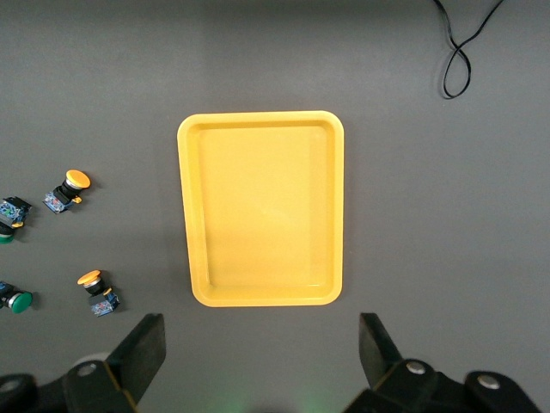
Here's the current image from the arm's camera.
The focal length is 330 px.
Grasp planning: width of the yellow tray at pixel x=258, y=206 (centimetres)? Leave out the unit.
26.7
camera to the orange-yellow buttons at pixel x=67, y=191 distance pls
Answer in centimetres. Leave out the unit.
56.4
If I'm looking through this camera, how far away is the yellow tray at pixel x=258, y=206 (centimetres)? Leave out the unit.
58.1
